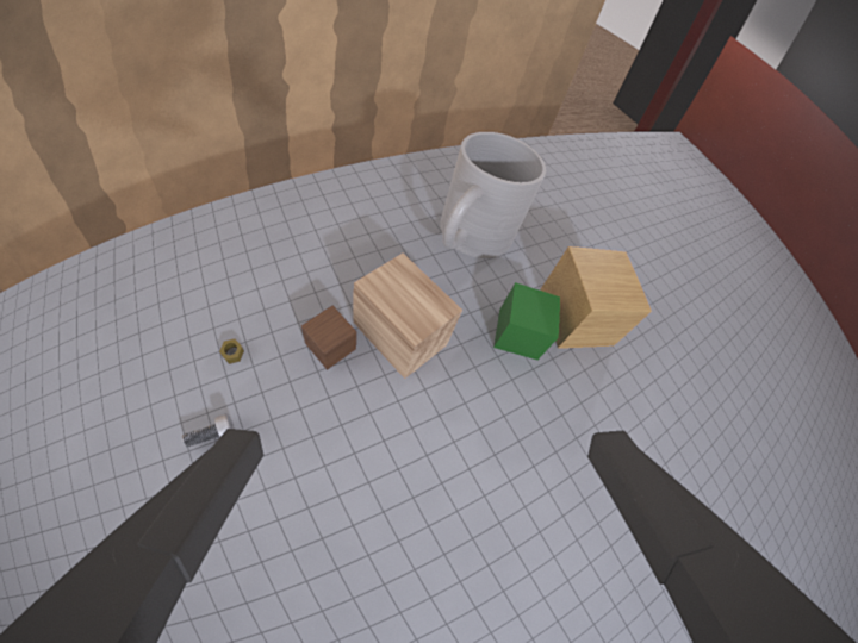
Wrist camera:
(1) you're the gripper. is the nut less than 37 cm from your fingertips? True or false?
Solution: True
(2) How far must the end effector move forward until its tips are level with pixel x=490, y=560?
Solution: Close to 10.8 cm.
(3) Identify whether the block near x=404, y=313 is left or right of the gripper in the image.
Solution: My answer: left.
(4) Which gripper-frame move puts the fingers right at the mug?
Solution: 5.3 cm to the right, 6.2 cm up and 24.6 cm forward from the fingertips.
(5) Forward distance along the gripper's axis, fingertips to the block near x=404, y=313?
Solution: Still 17.9 cm.
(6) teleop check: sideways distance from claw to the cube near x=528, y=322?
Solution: 7.6 cm to the right or so.
